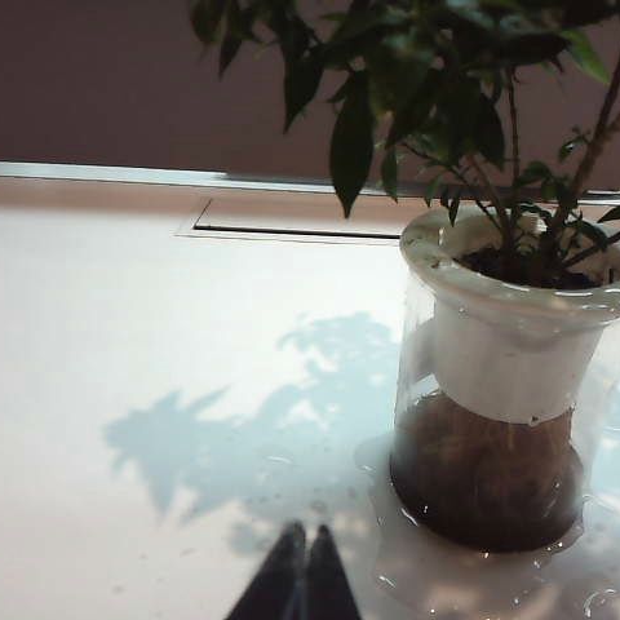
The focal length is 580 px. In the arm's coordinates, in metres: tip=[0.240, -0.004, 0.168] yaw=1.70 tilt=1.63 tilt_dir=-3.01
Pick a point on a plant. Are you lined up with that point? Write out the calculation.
Plant: at (509, 376)
Spot straight below the gripper: below the image
Gap right in the image ≈ 0.068 m
Gap up in the image ≈ 0.136 m
Image right, in the arm's axes = (cos(yaw), sin(yaw)) = (cos(1.70), sin(1.70)) = (-0.129, 0.992)
Image up, in the arm's axes = (-sin(yaw), cos(yaw)) = (-0.992, -0.129)
Move = gap right · image right + gap up · image up = 0.068 · (-0.129, 0.992) + 0.136 · (-0.992, -0.129) = (-0.144, 0.050) m
New position = tip + move = (0.240, -0.004) + (-0.144, 0.050) = (0.096, 0.046) m
Length of the move = √((-0.144)² + 0.050²) = 0.152 m
Lined up (within 0.02 m)? 0.152 ≥ 0.02, so no
